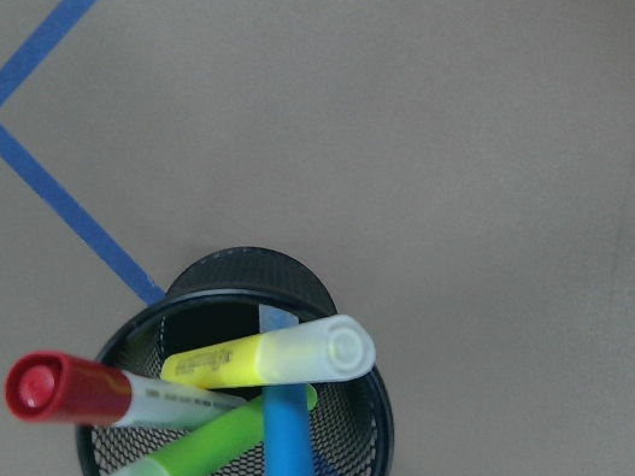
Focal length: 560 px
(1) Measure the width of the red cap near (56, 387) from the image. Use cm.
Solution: I'd say 1.5 cm.
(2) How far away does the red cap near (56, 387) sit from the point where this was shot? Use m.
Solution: That's 0.120 m.
